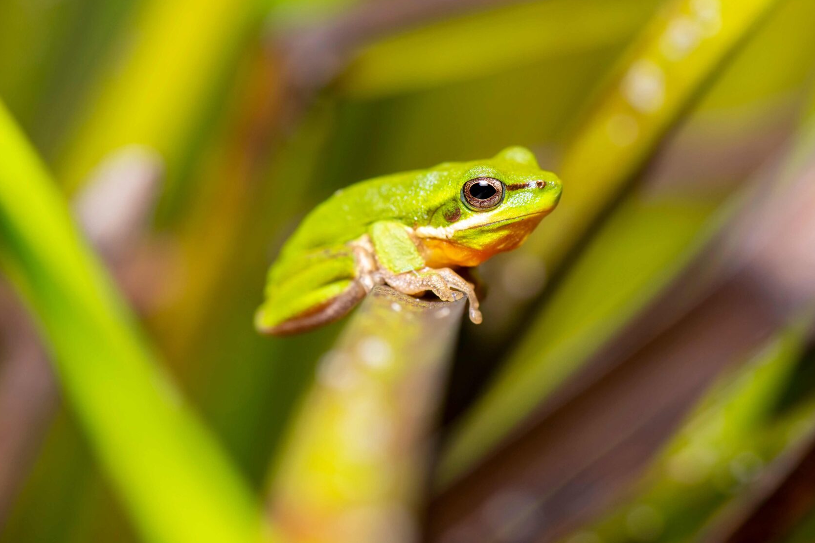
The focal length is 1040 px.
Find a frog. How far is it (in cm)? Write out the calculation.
Position in the image: (404, 236)
Opposite edges: (255, 315), (556, 178)
Apparent size = sqrt((556 - 255)**2 + (315 - 178)**2) = 331 px
Real size ~ 2.6 cm
Distance = focal length * real size / apparent size = 1040 * 2.6 / 331 = 8.2 cm
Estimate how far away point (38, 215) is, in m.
0.057
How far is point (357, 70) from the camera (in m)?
0.098
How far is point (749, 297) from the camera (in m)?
0.081
